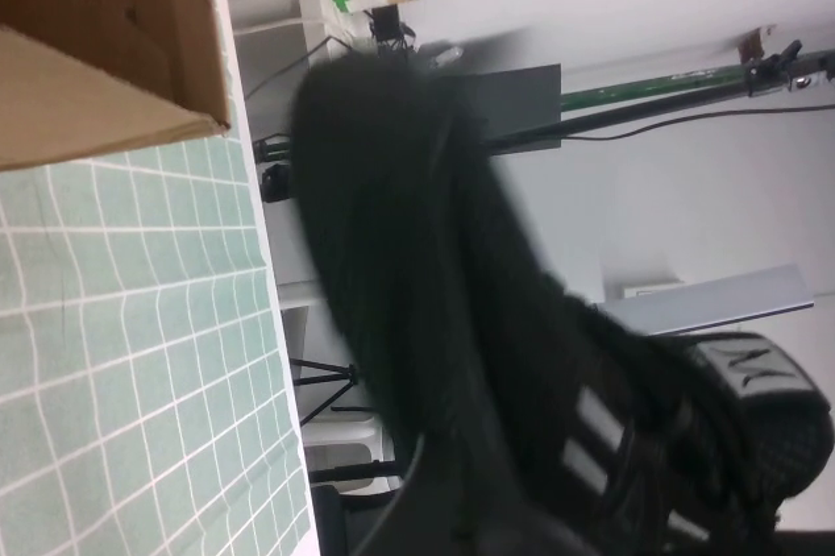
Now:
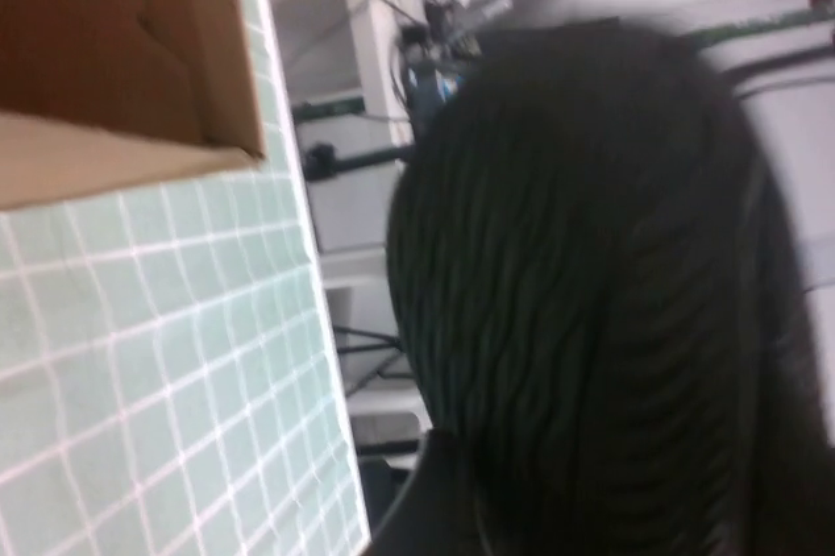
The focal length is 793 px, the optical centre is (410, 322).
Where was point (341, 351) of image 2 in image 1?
[295, 381]
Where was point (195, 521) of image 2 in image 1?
[152, 477]
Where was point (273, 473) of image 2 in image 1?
[225, 450]
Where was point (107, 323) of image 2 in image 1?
[78, 287]
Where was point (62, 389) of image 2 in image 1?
[38, 337]
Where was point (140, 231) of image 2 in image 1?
[110, 211]
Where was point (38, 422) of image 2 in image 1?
[17, 362]
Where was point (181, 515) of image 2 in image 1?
[139, 470]
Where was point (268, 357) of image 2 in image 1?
[223, 345]
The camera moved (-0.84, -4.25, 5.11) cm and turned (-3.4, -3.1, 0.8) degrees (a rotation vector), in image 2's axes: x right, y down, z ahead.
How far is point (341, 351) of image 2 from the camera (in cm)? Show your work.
In image 1: (295, 381)
Lens distortion: small
Corrected for the turn = (295, 381) rotated by (3.4, 3.1, -0.8) degrees = (339, 335)
Shift in y = 335 - 351 = -16 px
Pixels from centre = 335 - 322 = 13 px
Depth = (focal length * move down - pixels from centre * move ahead) / shift = (793 * (-4.25) - 13 * 5.11) / (-16) = (-3370.25 - 66.43) / (-16) = -3436.68 / (-16) = 214.8 cm
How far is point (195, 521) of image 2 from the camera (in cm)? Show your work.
In image 1: (152, 477)
Lens distortion: small
Corrected for the turn = (152, 477) rotated by (3.4, 3.1, -0.8) degrees = (203, 430)
Shift in y = 430 - 521 = -91 px
Pixels from centre = 430 - 322 = 108 px
Depth = (focal length * move down - pixels from centre * move ahead) / shift = (793 * (-4.25) - 108 * 5.11) / (-91) = (-3370.25 - 551.88) / (-91) = -3922.13 / (-91) = 43.1 cm
